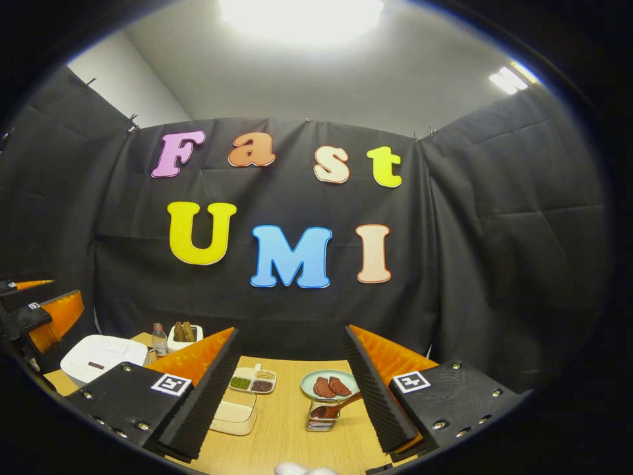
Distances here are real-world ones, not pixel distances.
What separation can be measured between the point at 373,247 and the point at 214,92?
2592 millimetres

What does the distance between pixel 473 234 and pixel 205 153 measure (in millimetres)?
1407

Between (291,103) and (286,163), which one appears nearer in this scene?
(286,163)

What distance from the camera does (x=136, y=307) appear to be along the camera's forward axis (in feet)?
2.320

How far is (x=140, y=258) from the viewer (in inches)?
29.56

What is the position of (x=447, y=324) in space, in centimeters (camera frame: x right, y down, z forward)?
(63.4, 45.0, 78.7)

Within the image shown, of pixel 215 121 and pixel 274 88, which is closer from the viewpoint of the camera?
pixel 215 121

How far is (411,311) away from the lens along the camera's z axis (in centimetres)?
91.5

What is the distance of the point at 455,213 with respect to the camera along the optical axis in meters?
0.936

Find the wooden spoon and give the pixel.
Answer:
(336,408)

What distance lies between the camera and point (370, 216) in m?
1.017

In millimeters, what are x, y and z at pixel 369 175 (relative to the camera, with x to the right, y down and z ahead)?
(291, -373, 1079)

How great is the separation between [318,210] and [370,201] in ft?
0.925

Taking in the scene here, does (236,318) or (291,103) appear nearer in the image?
(236,318)

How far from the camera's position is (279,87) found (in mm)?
1810

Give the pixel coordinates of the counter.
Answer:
[289, 435]

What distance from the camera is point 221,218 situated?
2.867 ft

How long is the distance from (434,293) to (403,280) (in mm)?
189

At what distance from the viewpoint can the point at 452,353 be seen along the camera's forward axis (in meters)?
0.697
